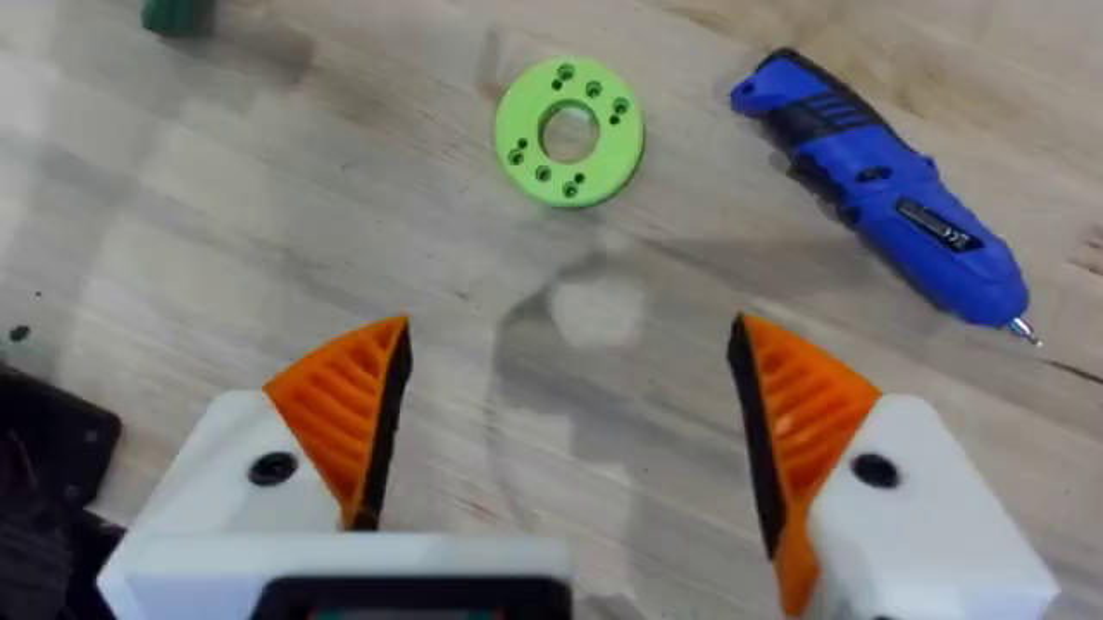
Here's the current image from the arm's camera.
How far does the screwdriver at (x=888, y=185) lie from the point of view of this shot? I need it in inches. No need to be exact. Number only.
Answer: 13
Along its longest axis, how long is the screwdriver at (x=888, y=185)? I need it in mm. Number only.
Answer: 204
